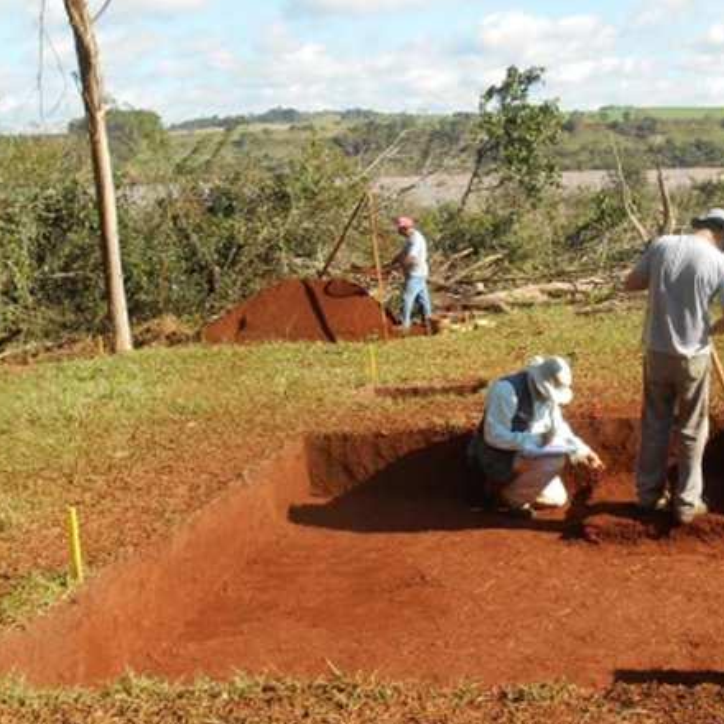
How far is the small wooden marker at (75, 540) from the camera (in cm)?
572.7
